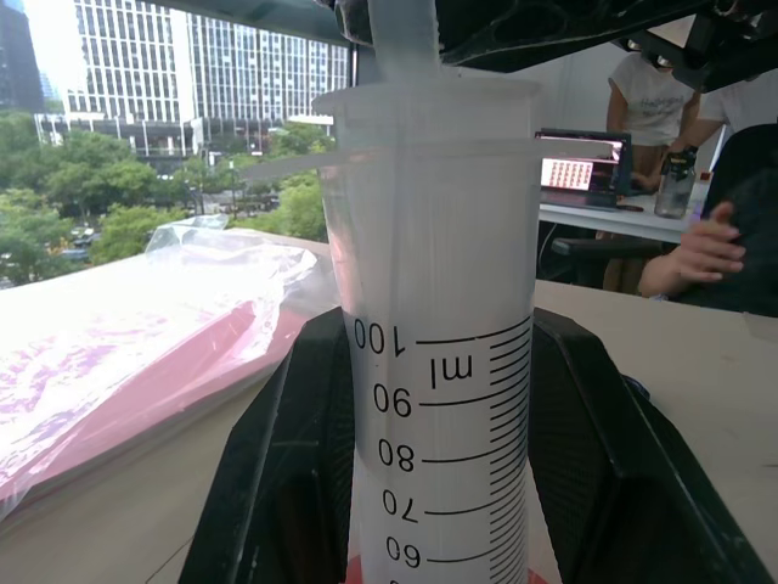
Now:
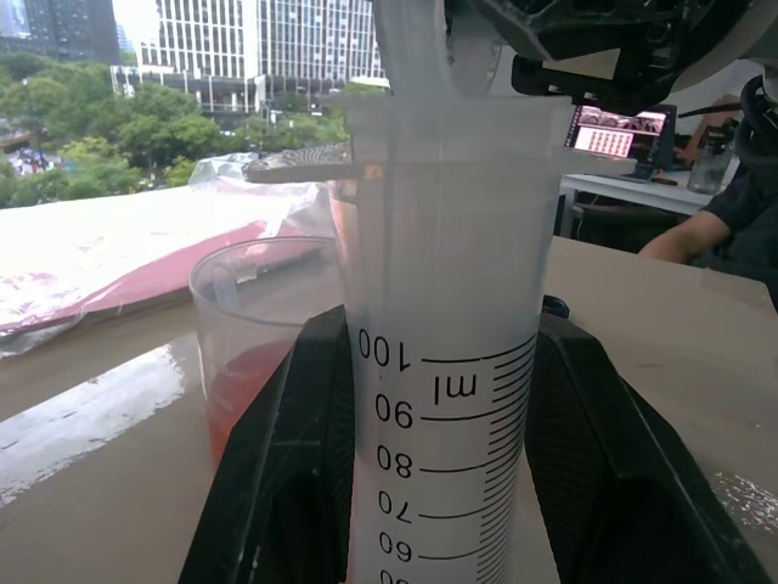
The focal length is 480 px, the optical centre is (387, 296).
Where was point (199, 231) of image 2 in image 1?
[172, 323]
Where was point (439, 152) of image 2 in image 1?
moved
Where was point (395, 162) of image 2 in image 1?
moved
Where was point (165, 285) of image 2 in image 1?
[140, 415]
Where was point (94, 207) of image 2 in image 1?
[24, 295]
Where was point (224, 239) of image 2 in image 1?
[207, 332]
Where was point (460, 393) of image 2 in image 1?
moved
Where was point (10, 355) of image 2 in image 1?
out of view
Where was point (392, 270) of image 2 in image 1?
moved
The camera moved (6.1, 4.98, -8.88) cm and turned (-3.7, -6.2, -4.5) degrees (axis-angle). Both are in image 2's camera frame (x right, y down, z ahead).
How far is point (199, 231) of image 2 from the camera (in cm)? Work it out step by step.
Same point in image 1: (172, 323)
Lens distortion: small
Corrected for the turn = (172, 323) rotated by (3.7, 6.2, 4.5) degrees = (232, 277)
Shift in y = 277 − 231 = 46 px
Pixels from centre = 277 − 296 = -19 px
Depth = (focal length × move down − pixels from centre × move ahead) / shift = (480 × 4.98 − (-19) × (-8.88)) / 46 = (2390.4 − 168.72) / 46 = 2221.68 / 46 = 48.3 cm
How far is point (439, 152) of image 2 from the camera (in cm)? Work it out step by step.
Same point in image 1: it moved, so can't triangulate
Estimated depth ≈ 6.5 cm
